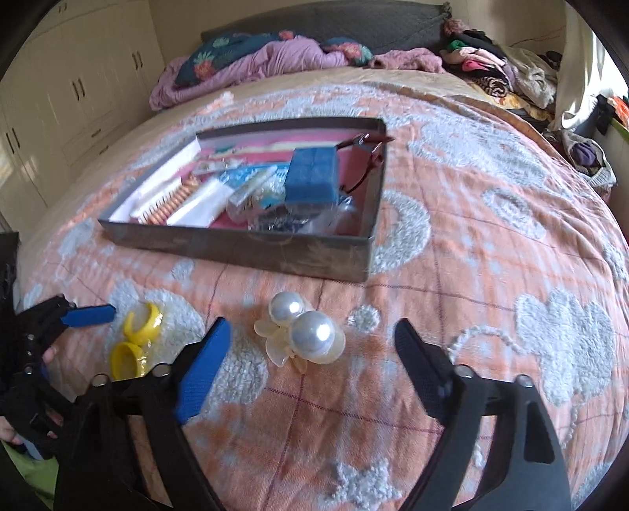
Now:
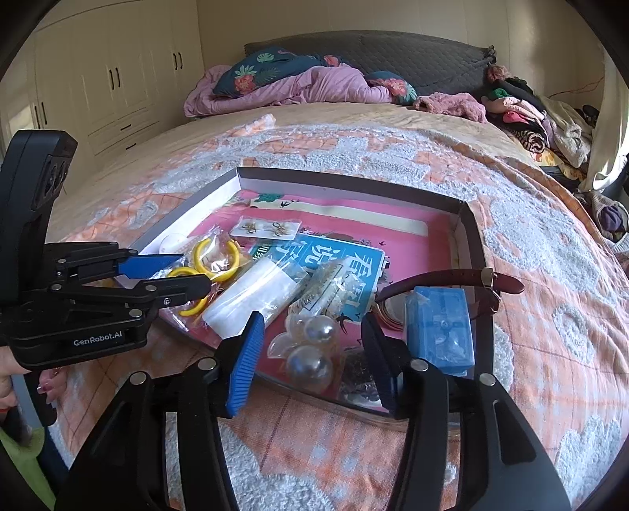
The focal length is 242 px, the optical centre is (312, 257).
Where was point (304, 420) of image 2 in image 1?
[237, 277]
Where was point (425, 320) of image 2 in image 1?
[294, 162]
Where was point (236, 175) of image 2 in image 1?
[195, 139]
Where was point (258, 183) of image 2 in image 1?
[214, 141]
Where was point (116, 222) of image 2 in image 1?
[101, 202]
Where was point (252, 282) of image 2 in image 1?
[201, 193]
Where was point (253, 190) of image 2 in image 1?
[210, 147]
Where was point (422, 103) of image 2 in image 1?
[376, 62]
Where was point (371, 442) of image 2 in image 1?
[291, 286]
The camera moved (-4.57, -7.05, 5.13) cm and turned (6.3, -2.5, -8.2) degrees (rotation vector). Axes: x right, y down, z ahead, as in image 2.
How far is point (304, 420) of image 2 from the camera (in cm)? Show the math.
Same point in image 1: (237, 277)
Lens distortion: too large to triangulate
Depth by eye ≈ 11.9 cm
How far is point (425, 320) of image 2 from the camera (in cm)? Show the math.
Same point in image 1: (294, 162)
Lens distortion: too large to triangulate
Depth by eye ≈ 9.7 cm
